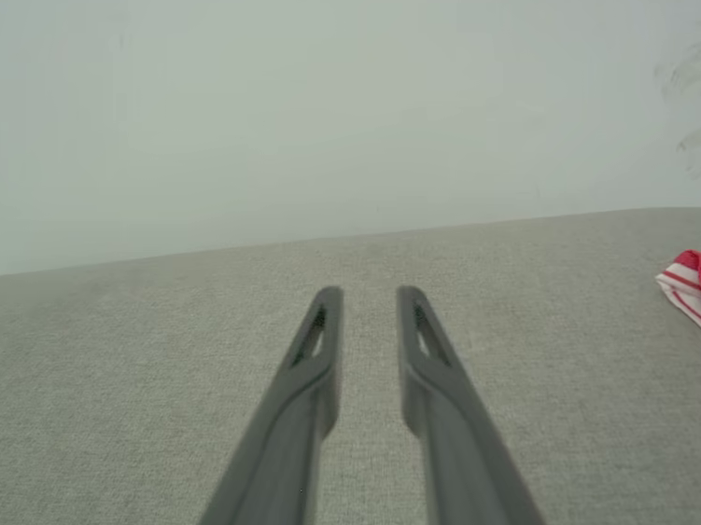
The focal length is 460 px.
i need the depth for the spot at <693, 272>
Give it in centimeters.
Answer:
29.9
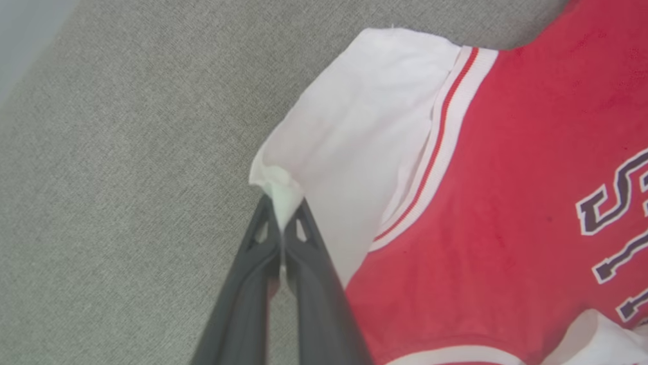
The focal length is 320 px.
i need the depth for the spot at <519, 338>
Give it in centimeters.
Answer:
19.2
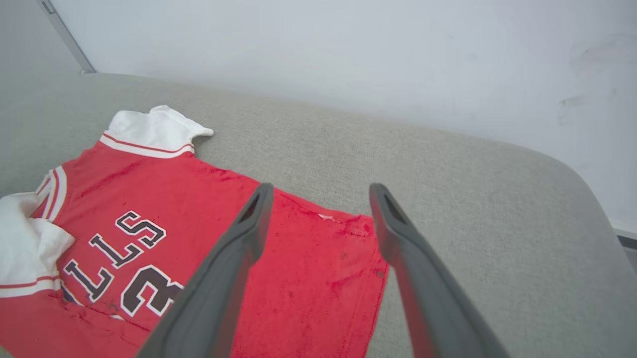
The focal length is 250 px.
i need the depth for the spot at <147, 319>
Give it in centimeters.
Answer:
21.1
